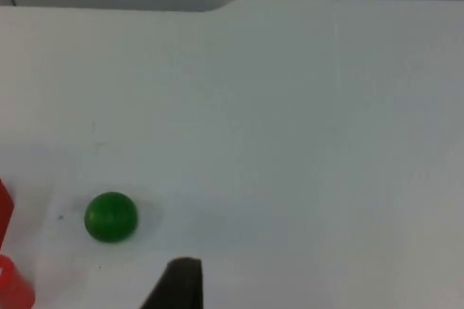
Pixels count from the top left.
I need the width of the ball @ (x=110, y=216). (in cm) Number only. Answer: 4.5
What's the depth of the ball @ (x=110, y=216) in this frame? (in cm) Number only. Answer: 48.0
